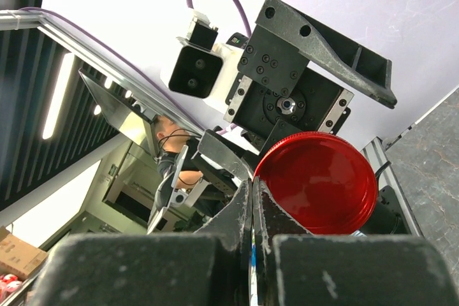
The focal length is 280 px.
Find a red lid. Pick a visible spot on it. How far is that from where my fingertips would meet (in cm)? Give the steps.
Where the fingertips would meet: at (253, 185), depth ≈ 15.0 cm
Red lid: at (315, 172), depth ≈ 14.7 cm
Ahead = object depth - fingertip depth = 14.7 - 15.0 = -0.3 cm
Right of the fingertips ≈ 3.3 cm
Down from the fingertips ≈ -0.7 cm
Total distance = √(ahead² + right² + down²) = √((-0.3)² + 3.3² + (-0.7)²) = 3.4 cm
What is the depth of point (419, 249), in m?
0.033
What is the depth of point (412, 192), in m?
0.490
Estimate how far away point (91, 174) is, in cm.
453.4
